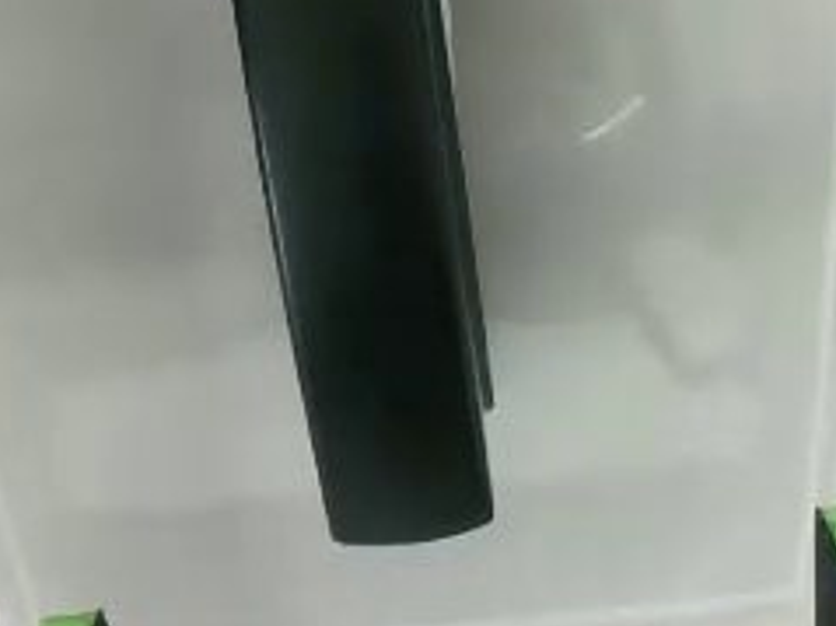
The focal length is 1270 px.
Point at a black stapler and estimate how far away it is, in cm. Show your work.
Pixel: (351, 166)
Edges: (264, 191), (461, 161)
Size in the image = √((461 - 264)² + (191 - 161)²) = 199 px
True size ≈ 2.9 cm
Distance = focal length × true size / size in the image = 1270 × 2.9 / 199 = 18.5 cm
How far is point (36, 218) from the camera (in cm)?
23.5
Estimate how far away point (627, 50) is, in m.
0.23
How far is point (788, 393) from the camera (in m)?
0.26
